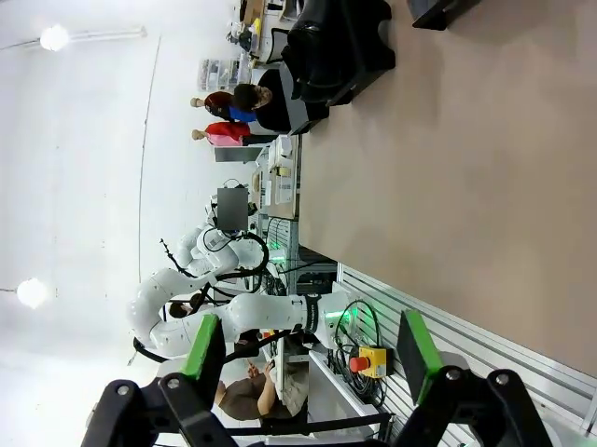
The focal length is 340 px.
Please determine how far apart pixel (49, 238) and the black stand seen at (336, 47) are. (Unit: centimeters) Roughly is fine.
Approximately 546 centimetres.
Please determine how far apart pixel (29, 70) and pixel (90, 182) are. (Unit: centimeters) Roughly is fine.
Approximately 242 centimetres.
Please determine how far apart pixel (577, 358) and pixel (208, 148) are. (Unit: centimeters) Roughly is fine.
Approximately 514 centimetres.
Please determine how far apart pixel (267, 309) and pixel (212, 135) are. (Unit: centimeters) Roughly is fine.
Approximately 427 centimetres.
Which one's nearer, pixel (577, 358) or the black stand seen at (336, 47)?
Pixel (577, 358).
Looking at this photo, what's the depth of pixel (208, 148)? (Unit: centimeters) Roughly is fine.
Approximately 490 centimetres.
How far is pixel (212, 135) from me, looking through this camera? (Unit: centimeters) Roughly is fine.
Approximately 474 centimetres.
